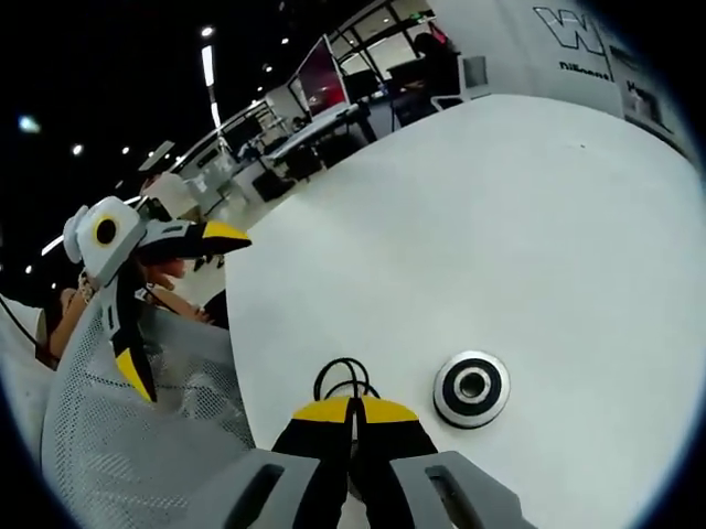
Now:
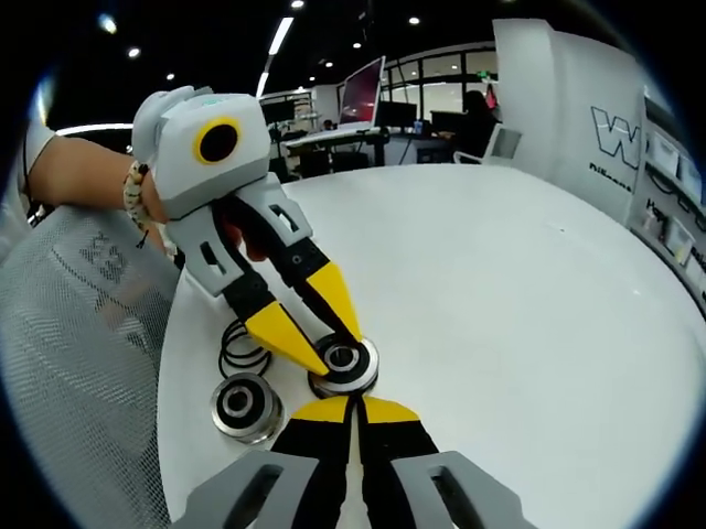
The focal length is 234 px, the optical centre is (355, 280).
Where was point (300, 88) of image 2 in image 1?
[254, 102]
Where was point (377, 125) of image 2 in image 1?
[353, 101]
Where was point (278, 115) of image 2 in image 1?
[245, 135]
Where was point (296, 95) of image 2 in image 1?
[253, 109]
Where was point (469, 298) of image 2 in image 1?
[542, 255]
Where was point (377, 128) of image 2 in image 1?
[355, 104]
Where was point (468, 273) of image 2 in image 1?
[528, 227]
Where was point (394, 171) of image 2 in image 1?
[389, 141]
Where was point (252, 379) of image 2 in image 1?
hidden
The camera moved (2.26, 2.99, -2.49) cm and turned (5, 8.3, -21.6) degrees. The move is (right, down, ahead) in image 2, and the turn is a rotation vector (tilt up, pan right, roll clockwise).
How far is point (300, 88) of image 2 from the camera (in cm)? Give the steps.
Same point in image 1: (254, 102)
Lens distortion: too large to triangulate
Depth by eye ≈ 349.3 cm
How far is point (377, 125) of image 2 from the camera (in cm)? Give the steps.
Same point in image 1: (353, 101)
Lens distortion: too large to triangulate
Depth by eye ≈ 53.9 cm
